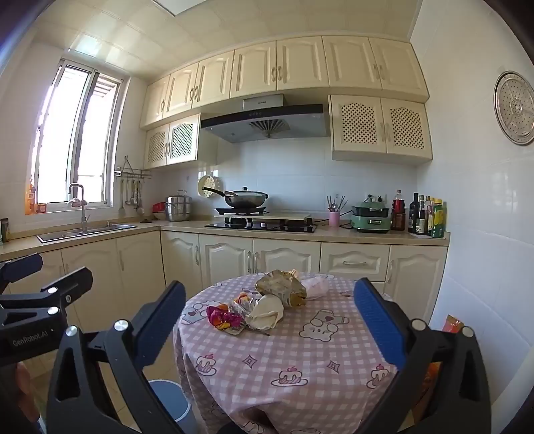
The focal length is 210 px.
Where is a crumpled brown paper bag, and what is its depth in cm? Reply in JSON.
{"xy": [282, 287], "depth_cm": 44.8}
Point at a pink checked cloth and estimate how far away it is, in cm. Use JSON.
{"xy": [300, 361], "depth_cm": 29.8}
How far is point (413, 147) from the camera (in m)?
1.11
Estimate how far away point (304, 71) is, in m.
1.17
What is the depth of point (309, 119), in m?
1.24
